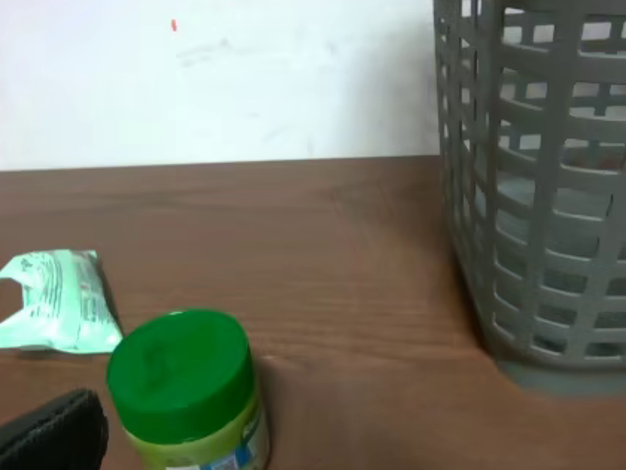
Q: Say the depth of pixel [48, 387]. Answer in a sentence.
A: From the lens, pixel [48, 387] is about 33.4 centimeters away.
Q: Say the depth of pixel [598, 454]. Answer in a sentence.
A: From the lens, pixel [598, 454] is about 25.7 centimeters away.
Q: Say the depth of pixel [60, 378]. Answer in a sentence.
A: From the lens, pixel [60, 378] is about 34.0 centimeters away.
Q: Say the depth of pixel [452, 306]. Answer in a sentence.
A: From the lens, pixel [452, 306] is about 37.1 centimeters away.
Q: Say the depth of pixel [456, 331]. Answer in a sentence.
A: From the lens, pixel [456, 331] is about 34.8 centimeters away.
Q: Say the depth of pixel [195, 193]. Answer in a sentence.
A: From the lens, pixel [195, 193] is about 57.7 centimeters away.
